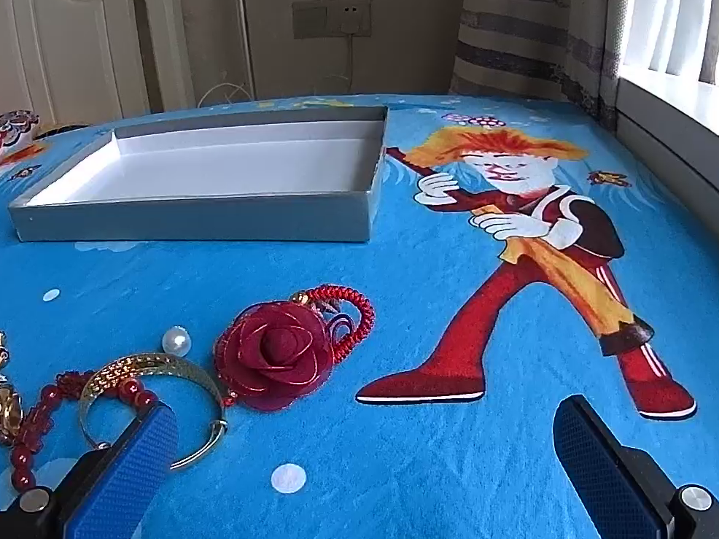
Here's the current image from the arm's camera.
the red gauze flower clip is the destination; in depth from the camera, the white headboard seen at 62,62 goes closer
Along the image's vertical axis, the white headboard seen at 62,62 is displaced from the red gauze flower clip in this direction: up.
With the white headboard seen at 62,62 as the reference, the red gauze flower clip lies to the right in the picture.
